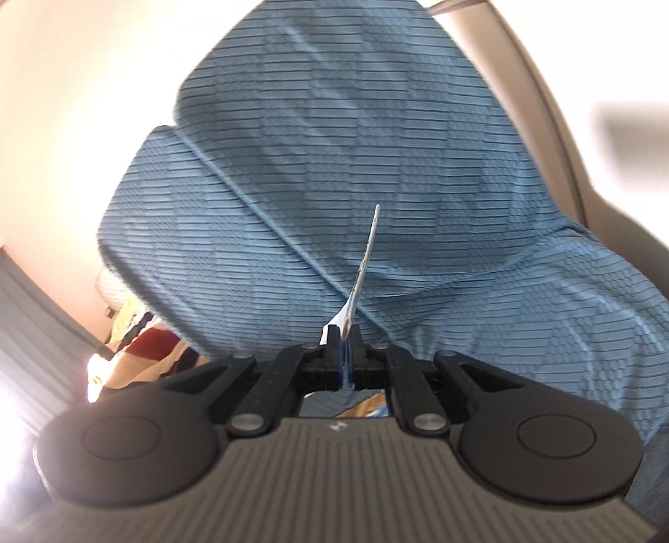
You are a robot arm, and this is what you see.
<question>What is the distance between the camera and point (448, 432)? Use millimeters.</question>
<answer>53 millimeters</answer>
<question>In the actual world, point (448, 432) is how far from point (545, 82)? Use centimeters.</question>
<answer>49.3 centimeters</answer>
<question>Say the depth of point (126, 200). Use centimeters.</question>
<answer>43.8 centimeters</answer>
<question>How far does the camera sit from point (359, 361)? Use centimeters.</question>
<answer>9.9 centimeters</answer>
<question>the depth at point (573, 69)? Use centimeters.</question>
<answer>24.5 centimeters</answer>
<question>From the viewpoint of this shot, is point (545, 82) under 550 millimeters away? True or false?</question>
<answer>True</answer>
